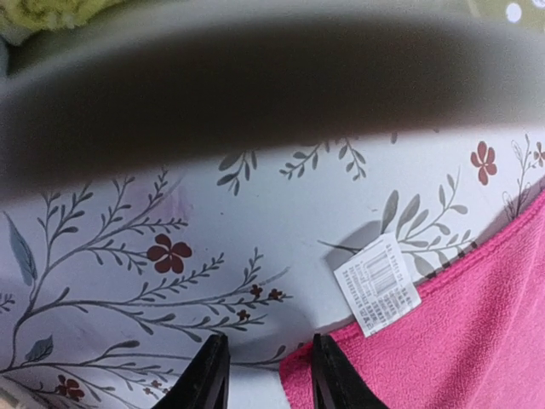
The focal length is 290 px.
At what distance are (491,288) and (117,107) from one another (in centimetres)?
16.3

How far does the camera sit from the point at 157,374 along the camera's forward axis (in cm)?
9.4

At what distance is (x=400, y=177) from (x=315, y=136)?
0.034 metres

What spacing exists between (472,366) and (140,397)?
0.144m

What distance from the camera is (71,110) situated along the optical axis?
8.7cm

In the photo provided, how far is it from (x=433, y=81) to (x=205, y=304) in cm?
11.8

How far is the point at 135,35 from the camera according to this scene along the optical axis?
86mm

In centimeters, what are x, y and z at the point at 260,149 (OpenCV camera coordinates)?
(-0.3, -1.6, 9.2)

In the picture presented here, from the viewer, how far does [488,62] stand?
0.095 m

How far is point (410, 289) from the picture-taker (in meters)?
0.097

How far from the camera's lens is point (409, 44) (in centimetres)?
9.3

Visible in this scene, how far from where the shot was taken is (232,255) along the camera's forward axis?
0.307 ft

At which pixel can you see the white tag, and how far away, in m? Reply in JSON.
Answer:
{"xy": [377, 285], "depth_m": 0.097}

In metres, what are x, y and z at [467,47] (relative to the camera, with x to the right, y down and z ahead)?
(0.086, -0.067, 0.094)

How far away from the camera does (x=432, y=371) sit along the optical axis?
9.6 cm
